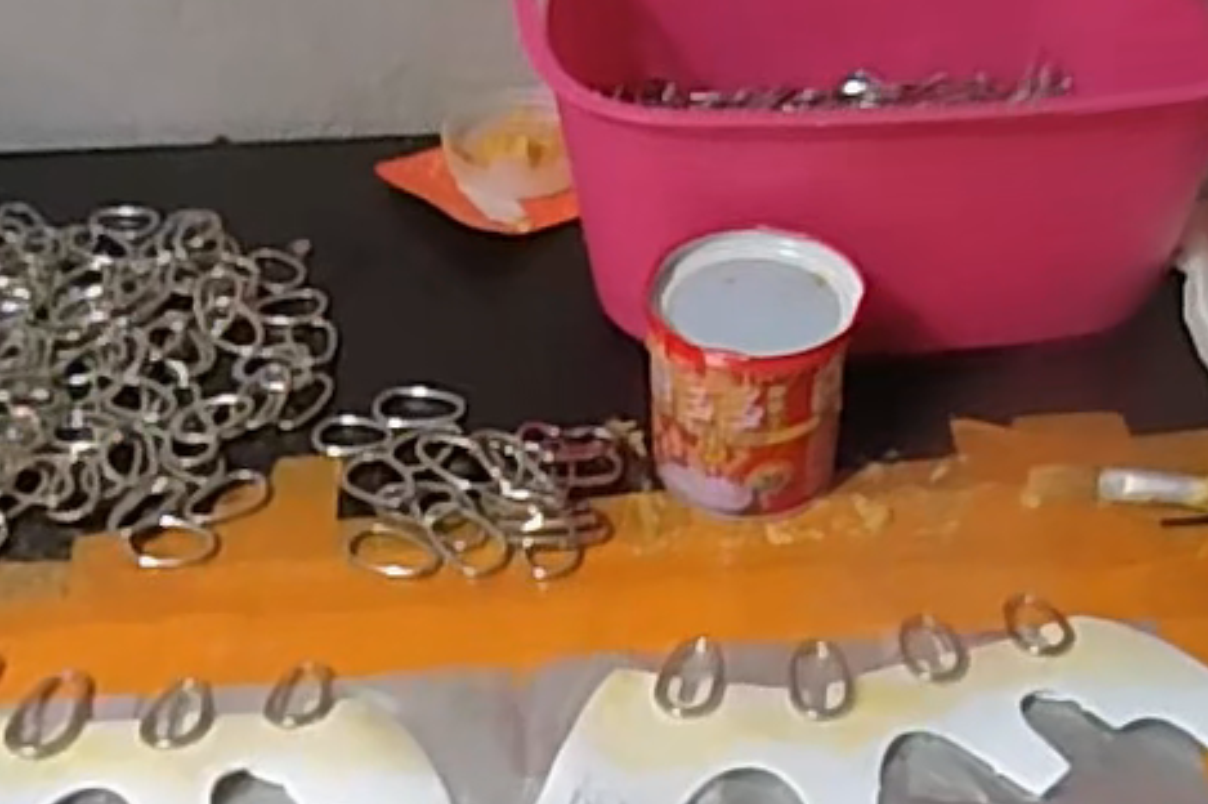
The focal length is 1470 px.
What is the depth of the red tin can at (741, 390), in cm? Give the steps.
Edges: (754, 230), (754, 516)
True span: about 9.7 cm
Span in pixels = 516 - 230 = 286 px
Distance from the camera = focal length * true span / span in pixels = 1470 * 9.7 / 286 = 49.9 cm
